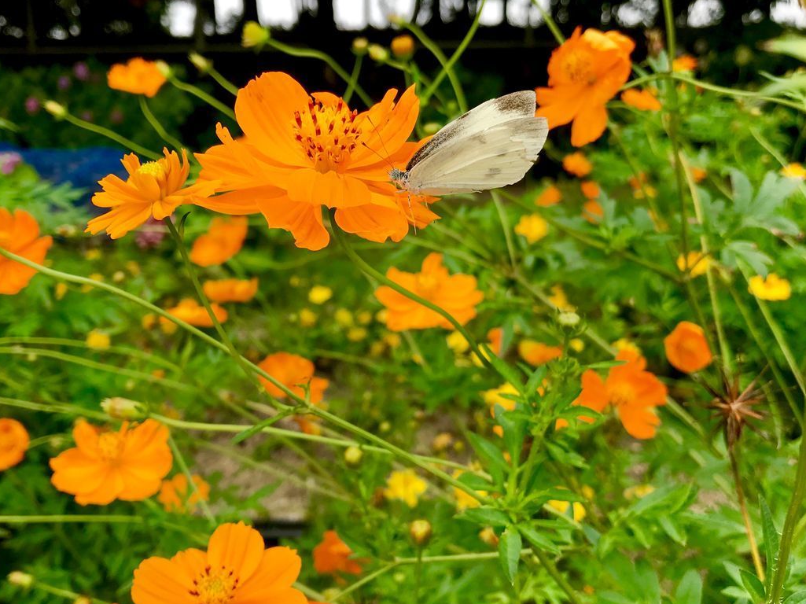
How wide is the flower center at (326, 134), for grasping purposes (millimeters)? 14 millimeters
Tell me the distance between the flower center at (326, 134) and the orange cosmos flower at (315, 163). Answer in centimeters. 0.8 centimeters
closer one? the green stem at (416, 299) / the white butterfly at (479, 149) The green stem
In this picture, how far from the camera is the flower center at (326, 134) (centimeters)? 17.8 centimeters
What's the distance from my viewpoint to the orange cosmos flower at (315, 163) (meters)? 0.175 meters
